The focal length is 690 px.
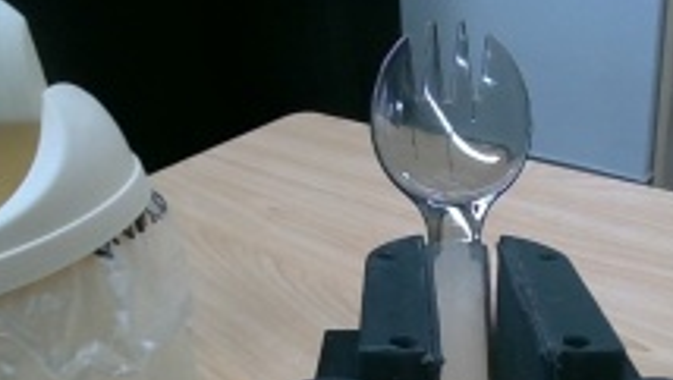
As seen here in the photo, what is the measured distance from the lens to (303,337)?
0.408 metres

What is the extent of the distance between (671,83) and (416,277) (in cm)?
159.4

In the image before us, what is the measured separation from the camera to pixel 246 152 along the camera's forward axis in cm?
70.2

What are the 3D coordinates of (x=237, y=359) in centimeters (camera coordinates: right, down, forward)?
(-5.7, 10.0, 40.0)

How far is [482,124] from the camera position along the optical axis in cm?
12.0

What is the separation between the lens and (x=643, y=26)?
146.0 cm

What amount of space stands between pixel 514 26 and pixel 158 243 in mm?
1524

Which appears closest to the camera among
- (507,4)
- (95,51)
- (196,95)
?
(95,51)

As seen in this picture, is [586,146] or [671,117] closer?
[671,117]

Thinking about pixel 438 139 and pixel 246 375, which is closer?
pixel 438 139

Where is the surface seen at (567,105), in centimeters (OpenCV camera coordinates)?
(57.3, -21.0, 166.5)

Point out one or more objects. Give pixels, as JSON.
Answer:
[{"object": "clear plastic spork", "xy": [454, 130]}]

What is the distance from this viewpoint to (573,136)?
5.545 ft

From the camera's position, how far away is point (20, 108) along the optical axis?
280 millimetres

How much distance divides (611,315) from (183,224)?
0.345 m

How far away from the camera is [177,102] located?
4.847 ft

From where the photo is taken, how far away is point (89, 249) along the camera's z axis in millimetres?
277

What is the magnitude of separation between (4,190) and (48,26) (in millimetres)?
1071
